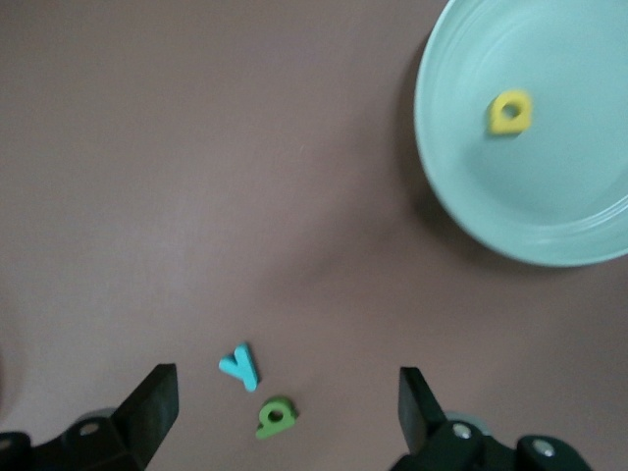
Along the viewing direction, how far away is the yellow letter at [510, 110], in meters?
0.242 m.
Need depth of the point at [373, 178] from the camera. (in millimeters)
The point at [373, 178] sits about 257 mm away.
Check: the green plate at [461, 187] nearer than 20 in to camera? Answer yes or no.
Yes.
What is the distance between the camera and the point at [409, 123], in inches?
Estimated at 9.8 in.
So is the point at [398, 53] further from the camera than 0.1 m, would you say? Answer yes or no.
Yes.
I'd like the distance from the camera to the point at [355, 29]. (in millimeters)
The camera is 241 mm from the point at [355, 29].
